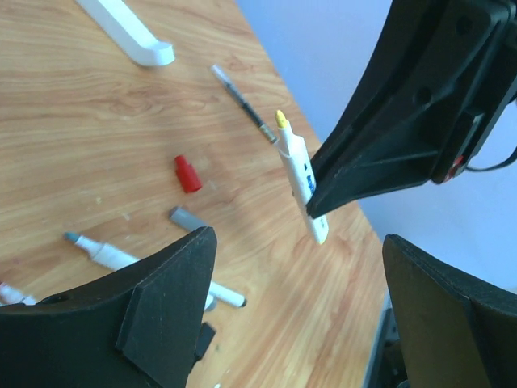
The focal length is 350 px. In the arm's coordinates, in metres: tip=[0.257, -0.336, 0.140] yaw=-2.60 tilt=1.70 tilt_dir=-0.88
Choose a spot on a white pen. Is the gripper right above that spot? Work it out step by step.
White pen: pixel (289, 145)
Going straight down, the gripper lands at: (127, 340)
Error right in the image ~ -0.027 m (as if seen from straight overhead; perspective puts the point's pixel right of the landing spot)
Error up in the image ~ 0.025 m
Image right, in the arm's axes = (cos(yaw), sin(yaw)) = (cos(-2.60), sin(-2.60)) = (-0.857, -0.516)
Image up, in the arm's axes = (-sin(yaw), cos(yaw)) = (0.516, -0.857)
Move = error right * image right + error up * image up = -0.027 * (-0.857, -0.516) + 0.025 * (0.516, -0.857) = (0.036, -0.007) m
New position = tip + move = (0.257, -0.336) + (0.036, -0.007) = (0.293, -0.343) m
Distance to move = sqrt(0.036**2 + (-0.007)**2) = 0.037 m
Lined up (within 0.02 m)? 0.037 >= 0.02, so no
